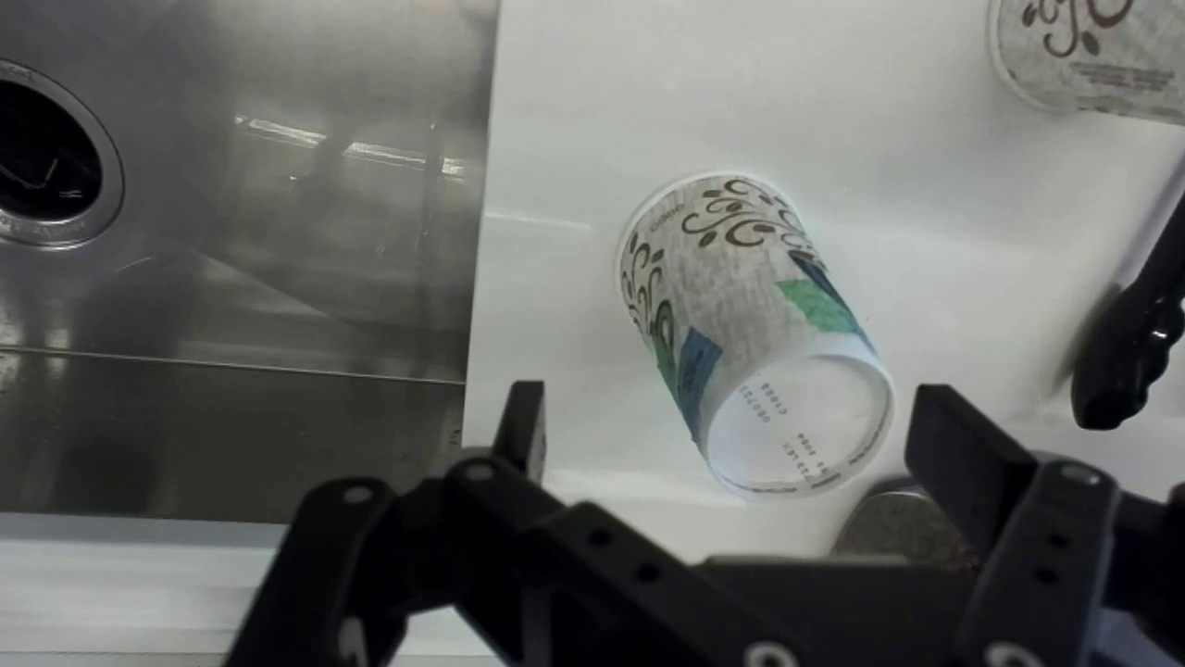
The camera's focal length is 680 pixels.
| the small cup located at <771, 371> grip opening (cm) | 6.3 |
